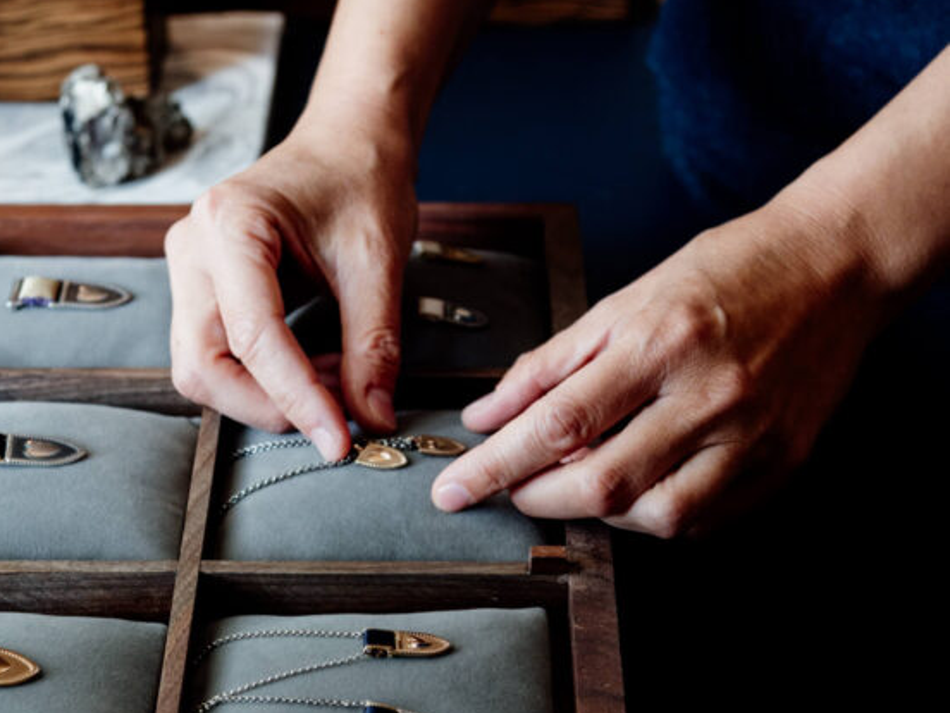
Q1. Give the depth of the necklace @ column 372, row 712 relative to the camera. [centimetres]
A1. 87.8 centimeters

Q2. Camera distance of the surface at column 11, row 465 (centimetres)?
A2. 98.7 centimeters

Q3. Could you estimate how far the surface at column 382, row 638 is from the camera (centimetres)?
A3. 90.8 centimeters

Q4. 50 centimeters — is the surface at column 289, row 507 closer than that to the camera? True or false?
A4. False

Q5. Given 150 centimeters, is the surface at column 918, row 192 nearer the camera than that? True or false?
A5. True

